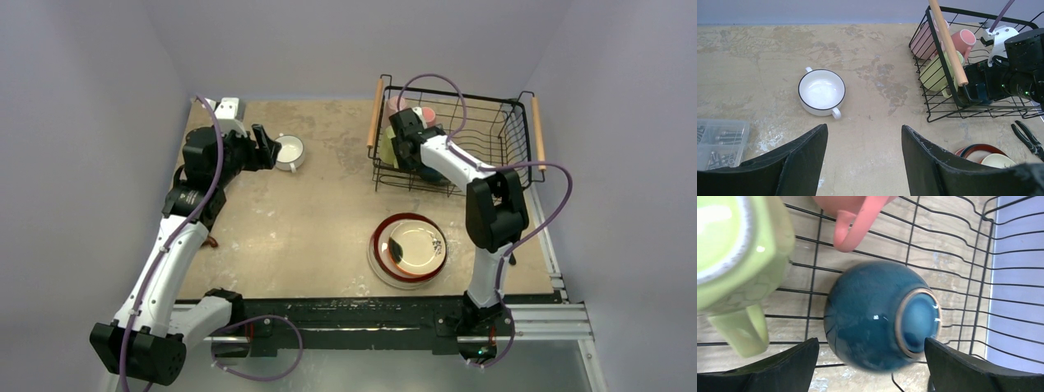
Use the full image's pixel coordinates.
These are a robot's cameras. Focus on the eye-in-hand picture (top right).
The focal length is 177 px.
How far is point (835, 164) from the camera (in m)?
0.401
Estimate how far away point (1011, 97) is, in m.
0.623
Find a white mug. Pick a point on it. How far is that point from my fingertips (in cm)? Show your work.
Where the fingertips would meet: pixel (863, 128), depth ≈ 14.8 cm
White mug: pixel (821, 90), depth ≈ 44.7 cm
Forward = object depth - fingertip depth = 44.7 - 14.8 = 29.9 cm
Right of the fingertips ≈ -12.1 cm
Down from the fingertips ≈ -4.5 cm
Distance = √(forward² + right² + down²) = √(29.9² + (-12.1)² + (-4.5)²) = 32.6 cm
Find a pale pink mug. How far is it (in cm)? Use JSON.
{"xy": [923, 39], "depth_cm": 52.3}
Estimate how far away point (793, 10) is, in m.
0.509
